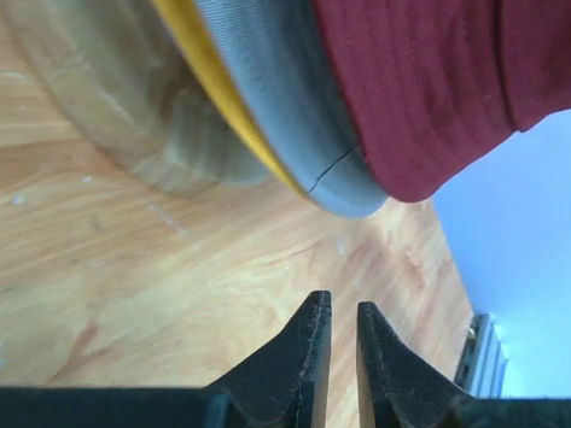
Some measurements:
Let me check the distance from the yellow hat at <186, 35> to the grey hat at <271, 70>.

roughly 24 mm

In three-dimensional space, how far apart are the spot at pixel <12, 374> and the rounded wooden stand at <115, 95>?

roughly 100 mm

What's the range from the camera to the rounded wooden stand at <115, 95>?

roughly 198 mm

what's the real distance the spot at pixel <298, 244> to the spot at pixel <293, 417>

roughly 248 mm

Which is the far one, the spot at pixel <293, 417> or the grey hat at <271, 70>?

the grey hat at <271, 70>

